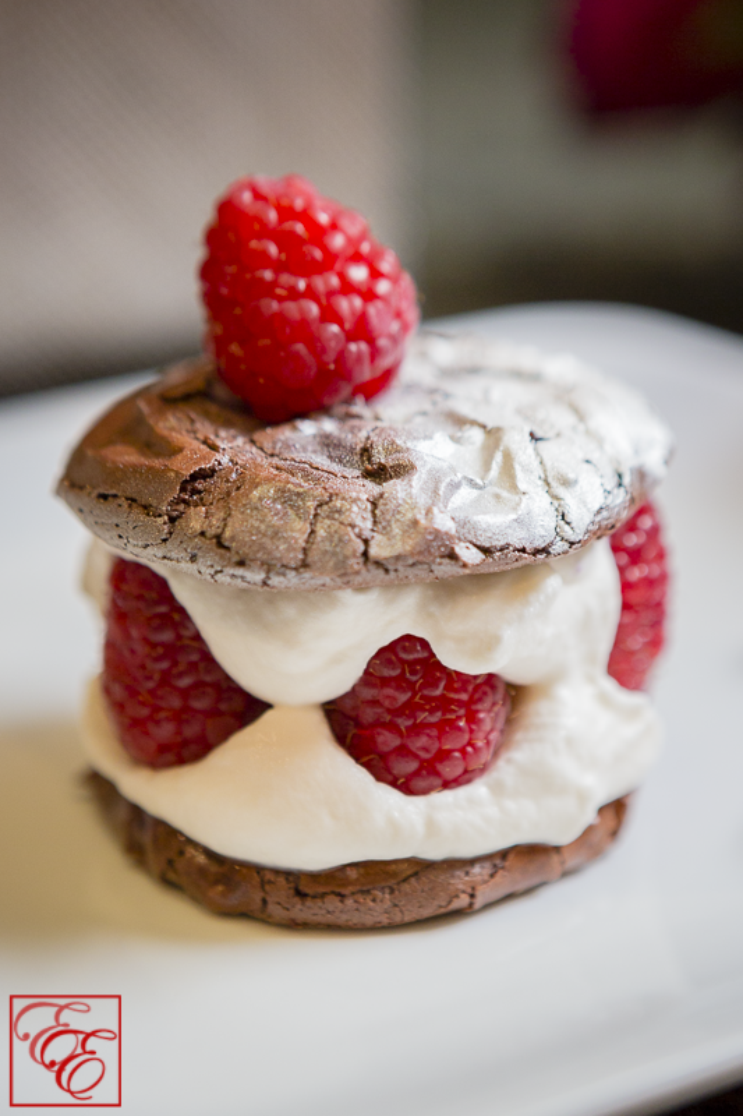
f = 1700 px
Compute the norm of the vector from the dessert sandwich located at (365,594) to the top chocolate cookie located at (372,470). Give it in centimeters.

1.2 centimetres

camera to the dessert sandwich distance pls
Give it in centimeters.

15.9 centimetres

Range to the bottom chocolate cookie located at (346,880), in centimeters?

16.6 centimetres

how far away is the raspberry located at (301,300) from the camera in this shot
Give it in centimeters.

16.2 centimetres

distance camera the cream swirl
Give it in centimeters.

16.0 centimetres

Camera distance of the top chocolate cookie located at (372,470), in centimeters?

15.9 centimetres

